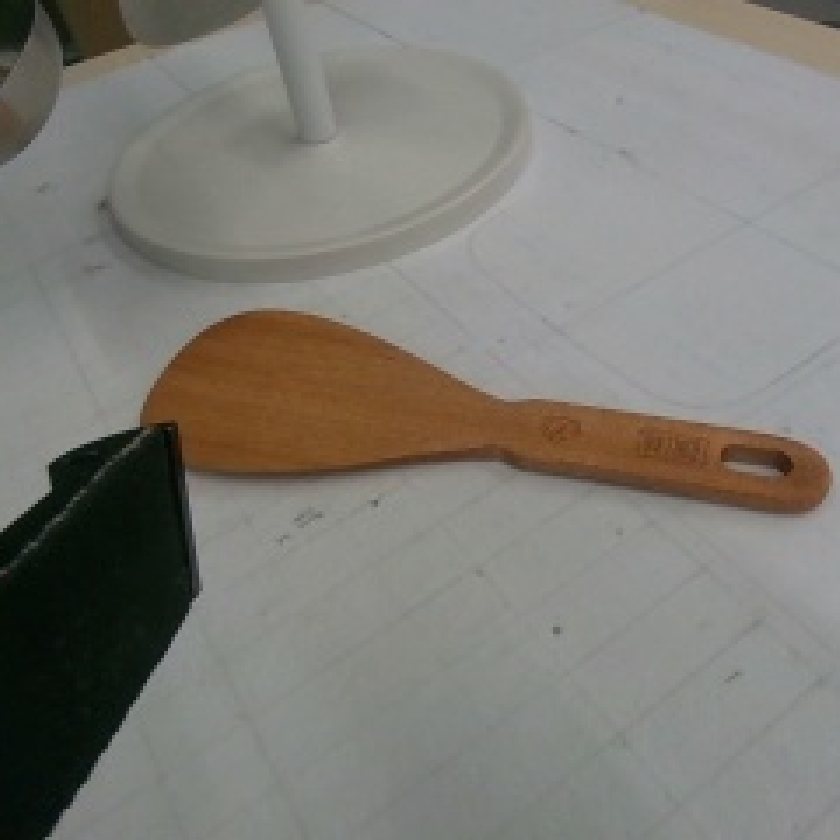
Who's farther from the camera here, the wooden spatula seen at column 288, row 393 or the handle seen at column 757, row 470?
The farther one is the wooden spatula.
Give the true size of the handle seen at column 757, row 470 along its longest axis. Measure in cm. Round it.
I'd put the handle seen at column 757, row 470 at 9 cm.
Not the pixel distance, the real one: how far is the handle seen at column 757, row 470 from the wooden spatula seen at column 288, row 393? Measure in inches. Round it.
I'd say 6 in.
